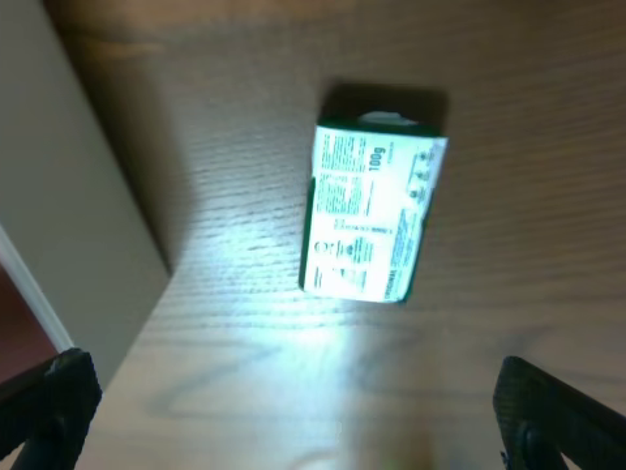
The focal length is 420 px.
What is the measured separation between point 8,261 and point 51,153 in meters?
0.051

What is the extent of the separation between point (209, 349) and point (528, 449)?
21.5 cm

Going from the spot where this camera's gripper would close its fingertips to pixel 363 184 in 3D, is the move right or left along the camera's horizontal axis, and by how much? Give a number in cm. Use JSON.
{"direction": "right", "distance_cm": 2.8}

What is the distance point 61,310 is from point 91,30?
0.423 ft

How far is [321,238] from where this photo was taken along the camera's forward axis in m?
0.204

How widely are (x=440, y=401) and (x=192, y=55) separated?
25.2cm

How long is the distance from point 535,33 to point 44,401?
220 millimetres

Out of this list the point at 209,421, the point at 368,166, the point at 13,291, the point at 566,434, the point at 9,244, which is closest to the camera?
the point at 566,434

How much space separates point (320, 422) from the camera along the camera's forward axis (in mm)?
291

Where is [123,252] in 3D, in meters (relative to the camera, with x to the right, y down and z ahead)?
(-0.093, 0.009, 0.201)

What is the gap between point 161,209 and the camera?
228 mm

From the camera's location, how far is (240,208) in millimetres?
226

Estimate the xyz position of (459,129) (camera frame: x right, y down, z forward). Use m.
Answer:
(0.070, -0.050, 0.207)

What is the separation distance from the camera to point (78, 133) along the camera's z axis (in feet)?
0.612

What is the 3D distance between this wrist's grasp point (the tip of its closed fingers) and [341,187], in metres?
0.114

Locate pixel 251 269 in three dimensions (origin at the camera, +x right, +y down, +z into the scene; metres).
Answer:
(-0.036, 0.020, 0.242)

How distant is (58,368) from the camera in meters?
0.080

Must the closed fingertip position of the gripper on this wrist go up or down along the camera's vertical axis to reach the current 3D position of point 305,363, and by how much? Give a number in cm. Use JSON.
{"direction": "down", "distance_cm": 4.7}

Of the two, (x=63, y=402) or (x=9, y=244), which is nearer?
(x=63, y=402)

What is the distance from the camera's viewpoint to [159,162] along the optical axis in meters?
0.216

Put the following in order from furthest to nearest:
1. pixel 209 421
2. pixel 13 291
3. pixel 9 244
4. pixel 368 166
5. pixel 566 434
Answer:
pixel 209 421
pixel 13 291
pixel 368 166
pixel 9 244
pixel 566 434

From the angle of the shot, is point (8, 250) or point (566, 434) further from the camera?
point (8, 250)

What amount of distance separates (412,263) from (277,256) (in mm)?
75

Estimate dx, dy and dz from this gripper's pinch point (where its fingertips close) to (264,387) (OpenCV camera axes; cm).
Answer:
(-2.7, 6.6, 18.5)

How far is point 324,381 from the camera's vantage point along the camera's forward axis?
27.6 centimetres

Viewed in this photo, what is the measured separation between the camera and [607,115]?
203 mm

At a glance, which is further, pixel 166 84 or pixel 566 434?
pixel 166 84
